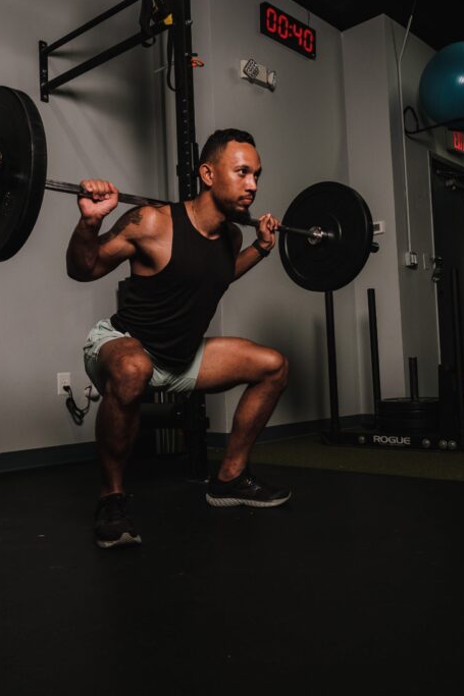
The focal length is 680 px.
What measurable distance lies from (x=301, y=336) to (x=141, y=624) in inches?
115

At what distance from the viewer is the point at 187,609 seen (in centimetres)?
123

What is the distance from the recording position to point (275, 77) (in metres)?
3.90

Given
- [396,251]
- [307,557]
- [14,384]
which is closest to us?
[307,557]

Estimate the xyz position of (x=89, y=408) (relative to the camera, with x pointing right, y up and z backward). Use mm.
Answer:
(-670, -281, -3197)

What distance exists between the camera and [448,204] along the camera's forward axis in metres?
4.96

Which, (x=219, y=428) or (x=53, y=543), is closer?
(x=53, y=543)

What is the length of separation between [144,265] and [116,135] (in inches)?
67.6

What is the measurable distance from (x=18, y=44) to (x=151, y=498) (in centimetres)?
214

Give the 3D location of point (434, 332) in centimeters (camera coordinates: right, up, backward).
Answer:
(136, 10, -459)

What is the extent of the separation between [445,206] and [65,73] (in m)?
2.98

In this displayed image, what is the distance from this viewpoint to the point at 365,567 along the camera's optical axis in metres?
1.45

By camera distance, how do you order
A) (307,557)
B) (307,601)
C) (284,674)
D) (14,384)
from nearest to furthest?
(284,674), (307,601), (307,557), (14,384)

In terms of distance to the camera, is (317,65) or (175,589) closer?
(175,589)

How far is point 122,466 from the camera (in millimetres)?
1837

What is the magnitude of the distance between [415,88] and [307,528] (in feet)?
12.2

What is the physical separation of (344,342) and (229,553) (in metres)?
2.79

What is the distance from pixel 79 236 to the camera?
66.8 inches

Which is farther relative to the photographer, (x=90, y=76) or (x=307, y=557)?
(x=90, y=76)

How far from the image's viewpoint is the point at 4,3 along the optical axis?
2983 millimetres

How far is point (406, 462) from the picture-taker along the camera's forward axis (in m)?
2.94

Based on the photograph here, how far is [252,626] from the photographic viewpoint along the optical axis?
1146 millimetres

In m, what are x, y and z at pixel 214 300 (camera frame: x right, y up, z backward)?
(-0.05, 0.15, -2.07)
